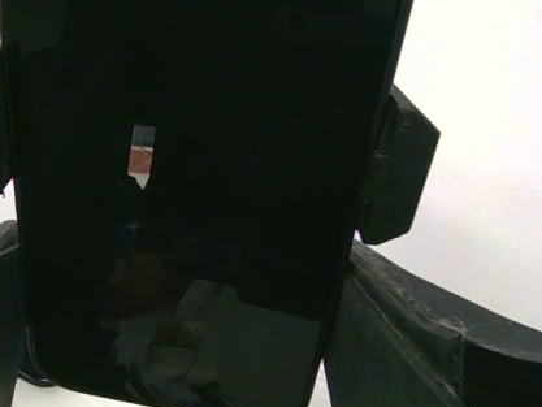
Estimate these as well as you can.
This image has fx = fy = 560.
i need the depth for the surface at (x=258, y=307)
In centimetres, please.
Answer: 11.9 cm
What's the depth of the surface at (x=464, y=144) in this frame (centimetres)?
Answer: 41.8 cm
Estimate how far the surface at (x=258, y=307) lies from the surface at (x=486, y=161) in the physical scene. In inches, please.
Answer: 13.1 in
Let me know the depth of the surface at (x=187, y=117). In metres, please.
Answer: 0.099 m
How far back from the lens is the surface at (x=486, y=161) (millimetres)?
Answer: 412 mm
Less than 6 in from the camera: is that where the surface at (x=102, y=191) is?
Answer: yes
